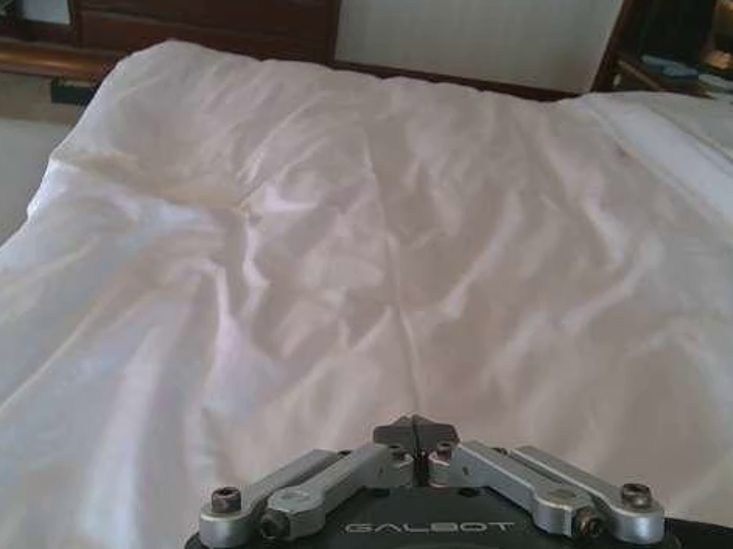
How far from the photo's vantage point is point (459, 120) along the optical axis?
128.5 centimetres

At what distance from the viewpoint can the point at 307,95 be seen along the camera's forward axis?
4.058ft

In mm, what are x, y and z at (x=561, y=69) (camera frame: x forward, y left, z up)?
(3476, -1100, 1161)

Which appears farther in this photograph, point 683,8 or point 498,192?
point 683,8

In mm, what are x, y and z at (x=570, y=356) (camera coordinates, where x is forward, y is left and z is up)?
(694, -233, -95)

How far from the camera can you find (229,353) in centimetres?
61.7

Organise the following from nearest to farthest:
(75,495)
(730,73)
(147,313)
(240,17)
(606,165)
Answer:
(75,495), (147,313), (606,165), (730,73), (240,17)

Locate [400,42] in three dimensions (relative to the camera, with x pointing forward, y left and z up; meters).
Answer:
(3.314, -0.184, 1.240)

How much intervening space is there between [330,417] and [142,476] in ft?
0.56

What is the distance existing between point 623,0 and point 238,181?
10.120ft

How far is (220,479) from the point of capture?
0.51 meters

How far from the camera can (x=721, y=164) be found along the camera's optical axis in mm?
1151

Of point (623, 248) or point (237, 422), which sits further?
point (623, 248)

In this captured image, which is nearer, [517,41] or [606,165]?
[606,165]

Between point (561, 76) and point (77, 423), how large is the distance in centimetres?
351.2

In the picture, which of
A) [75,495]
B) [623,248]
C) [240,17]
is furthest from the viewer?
[240,17]

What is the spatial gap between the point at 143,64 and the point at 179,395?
2.855 feet

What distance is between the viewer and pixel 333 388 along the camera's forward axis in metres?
0.60

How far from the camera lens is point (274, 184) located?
0.93 m

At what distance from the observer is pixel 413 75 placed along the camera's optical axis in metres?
3.40

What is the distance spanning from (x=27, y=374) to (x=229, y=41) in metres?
2.51

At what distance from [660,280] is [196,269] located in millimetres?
633

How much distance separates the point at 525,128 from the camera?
1.34 m
